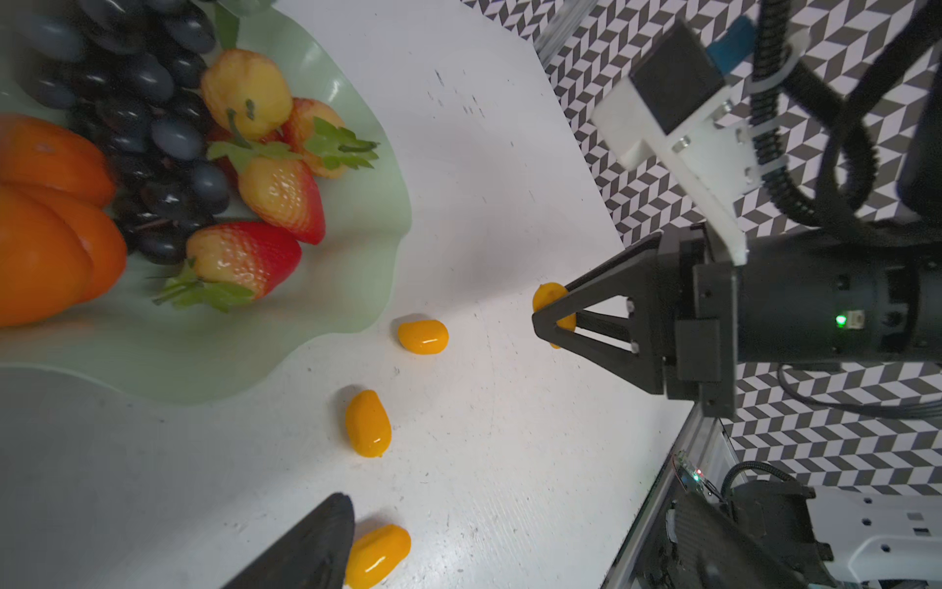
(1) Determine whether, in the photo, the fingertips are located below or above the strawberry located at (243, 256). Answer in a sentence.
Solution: The fingertips appear below the strawberry located at (243, 256) in the photo.
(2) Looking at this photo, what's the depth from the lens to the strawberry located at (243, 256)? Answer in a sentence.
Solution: The strawberry located at (243, 256) sits about 16.7 centimeters away.
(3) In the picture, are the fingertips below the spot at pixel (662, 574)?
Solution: No.
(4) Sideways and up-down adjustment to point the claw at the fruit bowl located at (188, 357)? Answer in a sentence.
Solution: Adjust 12.9 centimeters left and 1.0 centimeters up.
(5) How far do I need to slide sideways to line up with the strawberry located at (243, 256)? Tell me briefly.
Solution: About 12.8 centimeters left.
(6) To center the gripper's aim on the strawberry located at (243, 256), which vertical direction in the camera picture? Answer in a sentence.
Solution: Go up to aim at the strawberry located at (243, 256).
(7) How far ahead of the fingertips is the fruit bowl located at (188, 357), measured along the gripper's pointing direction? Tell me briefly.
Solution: Around 5.3 centimeters to go.
